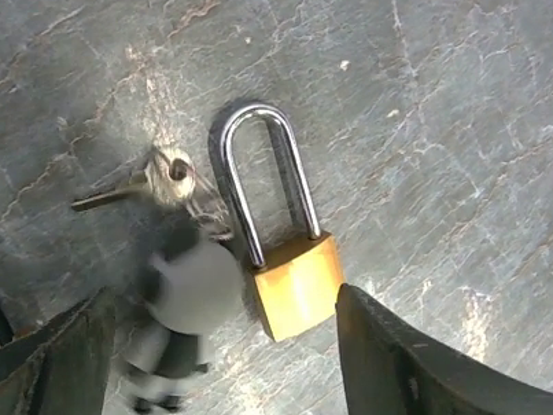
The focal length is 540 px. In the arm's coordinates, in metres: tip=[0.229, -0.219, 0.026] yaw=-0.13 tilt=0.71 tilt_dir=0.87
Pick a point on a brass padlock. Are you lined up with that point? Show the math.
Brass padlock: pixel (299, 276)
Where the gripper would land if it went straight down: (226, 300)
Error right in the image: about 0.027 m
Error up in the image: about 0.000 m
Image right, in the arm's axes = (cos(yaw), sin(yaw)) = (cos(-0.13), sin(-0.13)) = (0.992, -0.130)
Image up, in the arm's axes = (-sin(yaw), cos(yaw)) = (0.130, 0.992)
Move = error right * image right + error up * image up = 0.027 * (0.992, -0.130) + 0.000 * (0.130, 0.992) = (0.027, -0.004) m
Goal = tip + move = (0.229, -0.219) + (0.027, -0.004) = (0.256, -0.223) m
Distance to move = sqrt(0.027^2 + (-0.004)^2) = 0.027 m
Lined up (within 0.02 m)? 0.027 >= 0.02, so no
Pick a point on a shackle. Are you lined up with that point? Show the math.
Shackle: pixel (257, 109)
Where the gripper would land if it went straight down: (226, 300)
Error right in the image: about 0.017 m
Error up in the image: about 0.051 m
Image right, in the arm's axes = (cos(yaw), sin(yaw)) = (cos(-0.13), sin(-0.13)) = (0.992, -0.130)
Image up, in the arm's axes = (-sin(yaw), cos(yaw)) = (0.130, 0.992)
Move = error right * image right + error up * image up = 0.017 * (0.992, -0.130) + 0.051 * (0.130, 0.992) = (0.023, 0.048) m
Goal = tip + move = (0.229, -0.219) + (0.023, 0.048) = (0.252, -0.171) m
Distance to move = sqrt(0.023^2 + 0.048^2) = 0.053 m
Lined up (within 0.02 m)? 0.053 >= 0.02, so no
